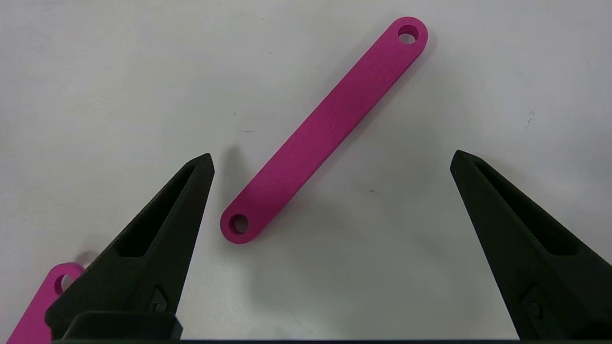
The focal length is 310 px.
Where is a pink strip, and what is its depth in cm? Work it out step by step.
Pixel: (360, 90)
Endpoints: (226, 238), (421, 22)
Size in the image = sqrt((421 - 226)^2 + (238 - 22)^2) = 291 px
Real size ≈ 12.8 cm
Distance from the camera = focal length * real size / size in the image = 310 * 12.8 / 291 = 13.6 cm
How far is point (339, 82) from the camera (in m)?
0.137
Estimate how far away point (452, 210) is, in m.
0.134
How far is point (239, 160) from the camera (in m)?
0.145
